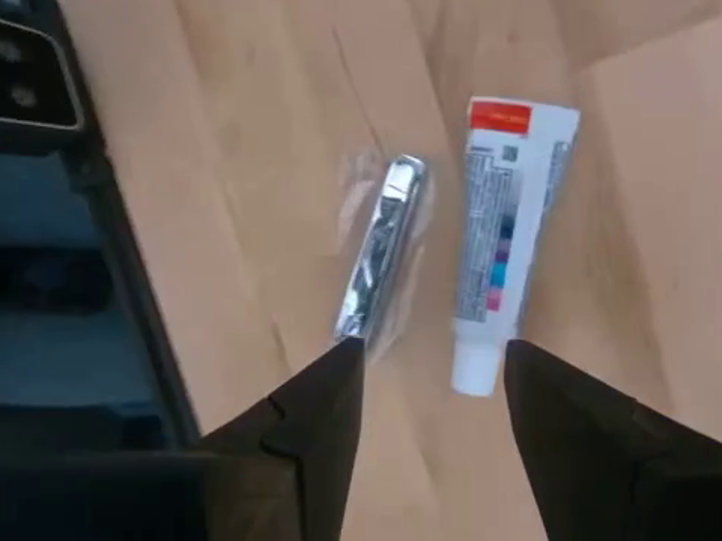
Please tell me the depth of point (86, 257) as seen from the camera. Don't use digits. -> twenty-four centimetres
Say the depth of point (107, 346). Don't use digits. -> twenty-five centimetres
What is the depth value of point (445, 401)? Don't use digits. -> nineteen centimetres
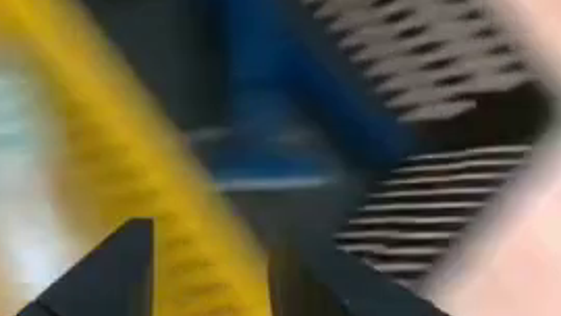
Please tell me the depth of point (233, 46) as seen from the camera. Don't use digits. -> twenty-two centimetres
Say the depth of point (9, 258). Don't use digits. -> fifteen centimetres
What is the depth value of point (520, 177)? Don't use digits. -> twenty-one centimetres
